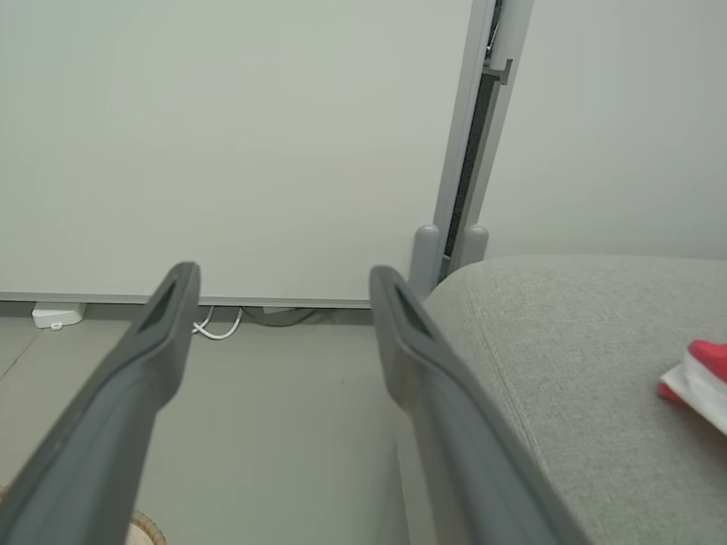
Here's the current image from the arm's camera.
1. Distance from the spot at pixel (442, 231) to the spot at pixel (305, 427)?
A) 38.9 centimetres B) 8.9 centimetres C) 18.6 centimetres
A
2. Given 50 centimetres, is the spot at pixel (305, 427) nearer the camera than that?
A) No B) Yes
A
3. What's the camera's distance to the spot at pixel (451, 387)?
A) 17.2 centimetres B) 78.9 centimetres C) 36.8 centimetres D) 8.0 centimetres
D
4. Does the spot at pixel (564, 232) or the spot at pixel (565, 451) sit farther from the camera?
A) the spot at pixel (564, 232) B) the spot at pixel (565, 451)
A
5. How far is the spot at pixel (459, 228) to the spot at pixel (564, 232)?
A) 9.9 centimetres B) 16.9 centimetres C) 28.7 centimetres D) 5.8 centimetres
B
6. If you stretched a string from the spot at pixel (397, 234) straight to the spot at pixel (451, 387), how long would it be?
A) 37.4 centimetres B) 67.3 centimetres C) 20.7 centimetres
B
